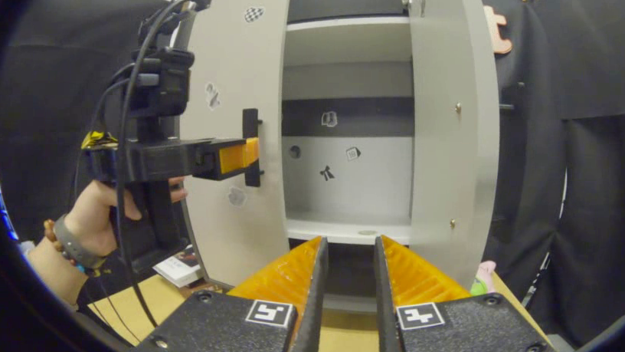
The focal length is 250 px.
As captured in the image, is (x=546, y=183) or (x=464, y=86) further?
(x=546, y=183)

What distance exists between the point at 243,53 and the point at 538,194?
3.901ft

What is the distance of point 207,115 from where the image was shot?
0.454 m

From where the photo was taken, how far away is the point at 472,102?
11.6 centimetres

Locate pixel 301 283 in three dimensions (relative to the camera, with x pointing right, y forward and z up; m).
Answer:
(-0.007, 0.105, -0.057)

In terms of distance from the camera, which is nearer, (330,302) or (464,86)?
(464,86)

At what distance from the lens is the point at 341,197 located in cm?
71.4

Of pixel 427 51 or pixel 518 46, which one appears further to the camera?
pixel 518 46

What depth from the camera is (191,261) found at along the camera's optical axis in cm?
73.7

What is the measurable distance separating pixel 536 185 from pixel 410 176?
2.164ft

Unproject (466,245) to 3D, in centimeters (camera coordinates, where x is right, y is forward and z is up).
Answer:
(9.4, 12.9, -5.4)

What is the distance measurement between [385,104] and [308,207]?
41.3cm

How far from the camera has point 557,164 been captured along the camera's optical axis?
64.7cm

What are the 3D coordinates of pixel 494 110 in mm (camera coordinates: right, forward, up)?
(101, 106, 39)

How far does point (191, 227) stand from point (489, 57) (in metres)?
0.651

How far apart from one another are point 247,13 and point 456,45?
45.0 centimetres

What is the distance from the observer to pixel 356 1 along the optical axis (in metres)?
0.456

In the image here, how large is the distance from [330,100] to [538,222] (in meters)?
1.072

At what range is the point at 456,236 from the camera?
0.494 ft

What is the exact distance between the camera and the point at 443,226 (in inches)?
7.47

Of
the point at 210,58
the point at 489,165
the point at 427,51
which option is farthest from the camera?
the point at 210,58

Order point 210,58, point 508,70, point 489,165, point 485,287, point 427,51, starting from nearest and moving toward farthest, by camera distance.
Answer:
point 489,165 → point 427,51 → point 210,58 → point 485,287 → point 508,70

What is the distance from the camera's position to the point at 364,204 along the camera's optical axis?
0.695 meters
